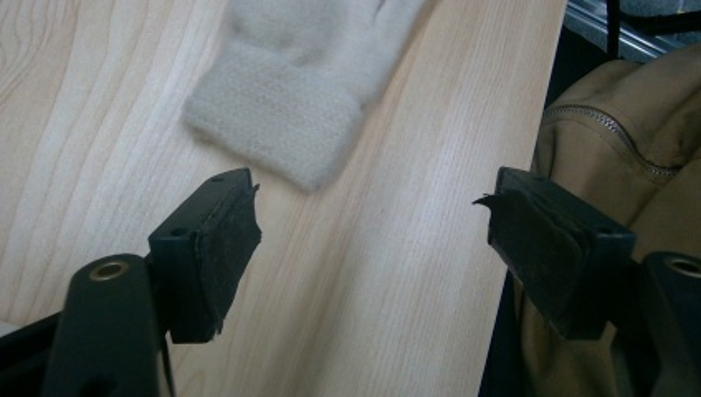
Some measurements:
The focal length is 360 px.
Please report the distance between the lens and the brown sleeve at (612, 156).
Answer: Looks like 8.9 inches.
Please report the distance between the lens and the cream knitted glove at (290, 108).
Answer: Looks like 6.8 inches.
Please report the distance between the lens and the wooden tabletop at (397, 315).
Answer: Looks like 6.9 inches.
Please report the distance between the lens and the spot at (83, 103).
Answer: Looks like 6.9 inches.
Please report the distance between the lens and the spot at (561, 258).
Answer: Looks like 3.0 inches.
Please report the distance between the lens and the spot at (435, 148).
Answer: Looks like 7.8 inches.
